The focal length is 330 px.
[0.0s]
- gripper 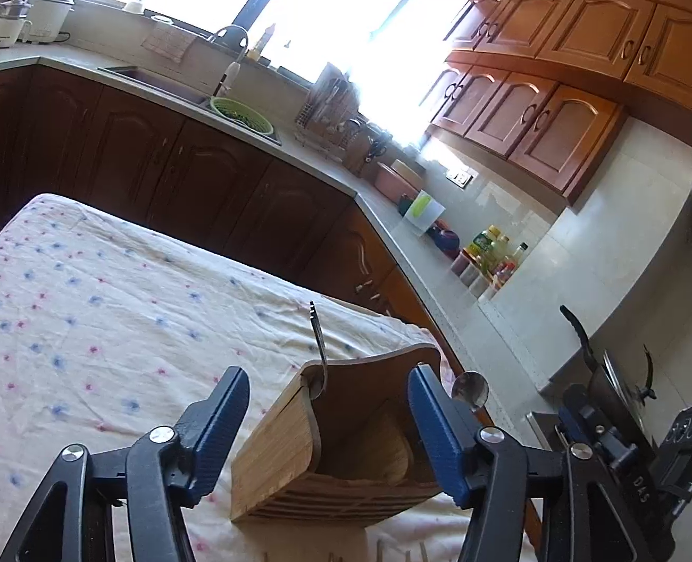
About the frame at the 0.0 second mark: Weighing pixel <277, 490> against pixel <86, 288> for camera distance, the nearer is pixel <277, 490>.
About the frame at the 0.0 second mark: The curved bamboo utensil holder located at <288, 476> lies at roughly 15.6 centimetres from the camera.
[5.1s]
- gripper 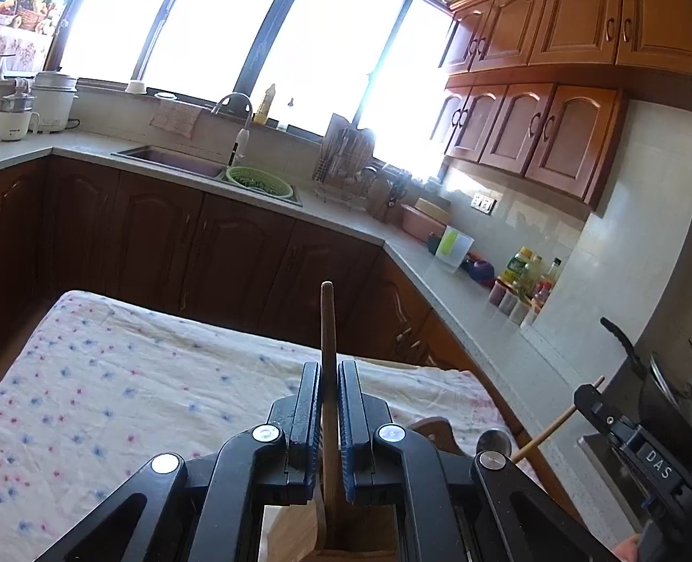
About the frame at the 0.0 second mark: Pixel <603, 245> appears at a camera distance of 71.0 centimetres.
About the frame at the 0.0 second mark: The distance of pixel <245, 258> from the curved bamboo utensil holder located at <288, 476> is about 125.5 centimetres.
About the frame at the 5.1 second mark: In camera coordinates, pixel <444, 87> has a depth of 161.5 centimetres.
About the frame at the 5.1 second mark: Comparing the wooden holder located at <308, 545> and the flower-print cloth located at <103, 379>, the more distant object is the flower-print cloth.
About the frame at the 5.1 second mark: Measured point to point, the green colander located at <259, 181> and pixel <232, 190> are 26.2 centimetres apart.
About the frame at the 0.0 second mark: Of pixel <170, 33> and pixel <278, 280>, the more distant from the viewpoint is pixel <170, 33>.
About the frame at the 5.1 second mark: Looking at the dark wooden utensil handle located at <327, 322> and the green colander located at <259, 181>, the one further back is the green colander.
